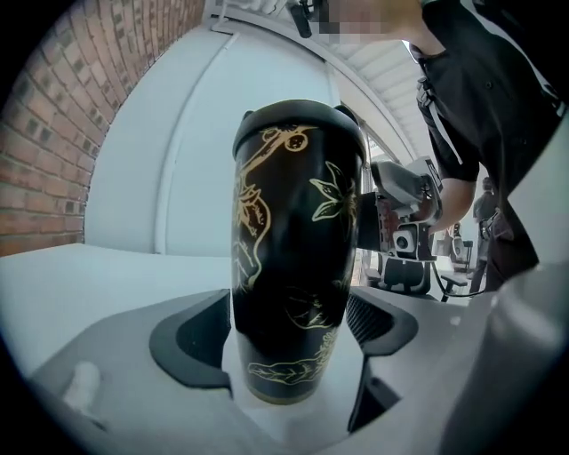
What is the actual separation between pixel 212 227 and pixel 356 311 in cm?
54.2

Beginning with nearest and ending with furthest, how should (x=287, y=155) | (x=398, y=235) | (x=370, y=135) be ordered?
(x=287, y=155) < (x=398, y=235) < (x=370, y=135)

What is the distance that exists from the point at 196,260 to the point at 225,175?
0.354 metres

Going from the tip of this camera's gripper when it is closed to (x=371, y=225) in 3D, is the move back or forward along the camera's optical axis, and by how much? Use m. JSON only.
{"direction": "forward", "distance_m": 0.084}

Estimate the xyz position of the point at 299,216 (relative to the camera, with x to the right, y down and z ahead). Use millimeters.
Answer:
(7, -4, 70)

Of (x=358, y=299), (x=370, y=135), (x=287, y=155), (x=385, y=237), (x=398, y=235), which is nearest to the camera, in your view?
(x=287, y=155)

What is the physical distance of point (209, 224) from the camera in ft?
1.617

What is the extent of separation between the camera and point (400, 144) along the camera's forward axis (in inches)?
72.93

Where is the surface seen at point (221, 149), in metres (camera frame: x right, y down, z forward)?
(-0.281, -0.319, 0.508)

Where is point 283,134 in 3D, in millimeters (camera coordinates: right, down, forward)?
(-2, -52, 70)

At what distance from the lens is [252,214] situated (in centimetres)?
7.7

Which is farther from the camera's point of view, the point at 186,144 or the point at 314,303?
the point at 186,144

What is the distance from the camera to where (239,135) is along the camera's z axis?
88 millimetres

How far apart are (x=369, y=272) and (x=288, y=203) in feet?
2.885

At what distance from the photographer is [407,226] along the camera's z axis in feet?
0.486

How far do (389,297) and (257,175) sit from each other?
124mm

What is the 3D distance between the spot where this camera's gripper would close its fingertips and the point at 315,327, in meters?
0.041

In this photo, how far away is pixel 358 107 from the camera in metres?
1.393

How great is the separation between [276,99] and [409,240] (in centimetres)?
92.1

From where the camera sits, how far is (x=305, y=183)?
0.230 feet

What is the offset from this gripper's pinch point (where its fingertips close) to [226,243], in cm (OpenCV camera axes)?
(-25.7, 2.9, 41.4)

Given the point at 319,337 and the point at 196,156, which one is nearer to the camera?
the point at 319,337

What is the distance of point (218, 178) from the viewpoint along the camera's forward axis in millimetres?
506

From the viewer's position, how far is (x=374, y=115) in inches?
56.41

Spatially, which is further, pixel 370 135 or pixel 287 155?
pixel 370 135

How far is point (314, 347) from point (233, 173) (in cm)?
60.4

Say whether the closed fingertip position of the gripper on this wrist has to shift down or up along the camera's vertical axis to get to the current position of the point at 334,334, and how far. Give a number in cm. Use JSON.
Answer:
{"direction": "down", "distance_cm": 3.3}
